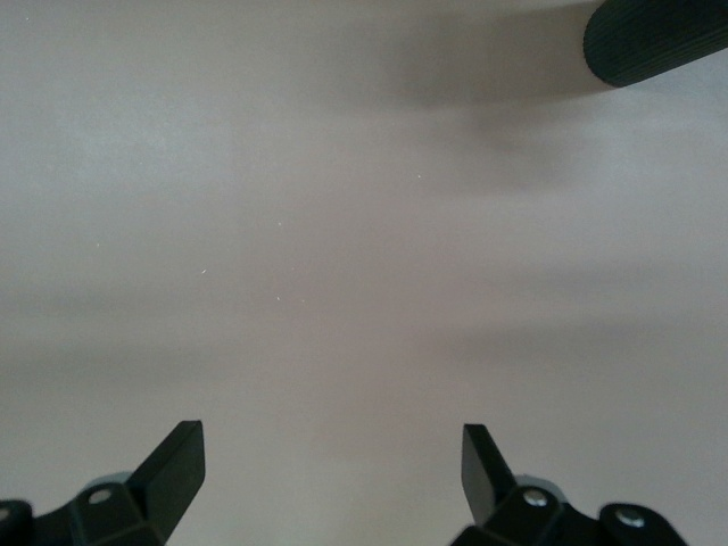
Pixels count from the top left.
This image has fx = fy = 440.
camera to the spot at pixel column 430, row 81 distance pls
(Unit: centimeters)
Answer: ~49.7 centimeters
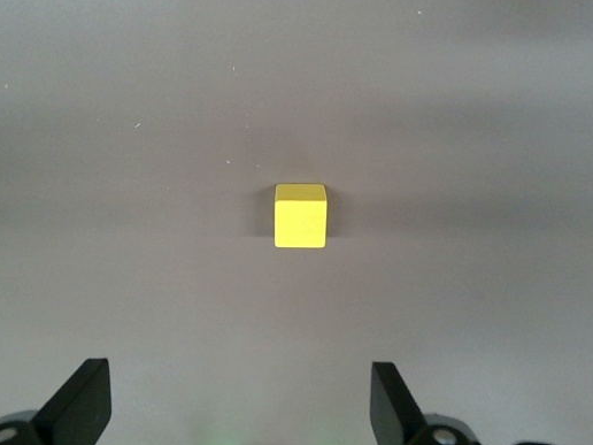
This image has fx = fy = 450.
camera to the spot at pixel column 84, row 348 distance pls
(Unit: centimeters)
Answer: ~54.5 centimeters
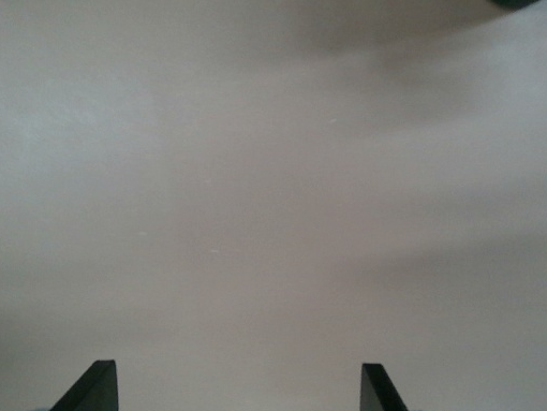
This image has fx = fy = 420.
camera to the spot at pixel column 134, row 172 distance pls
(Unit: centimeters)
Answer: ~52.9 centimeters
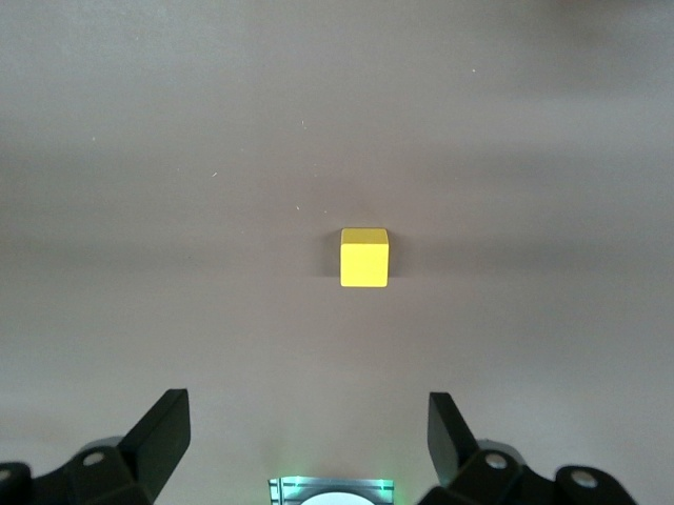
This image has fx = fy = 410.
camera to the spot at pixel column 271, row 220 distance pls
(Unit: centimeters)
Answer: ~45.8 centimeters
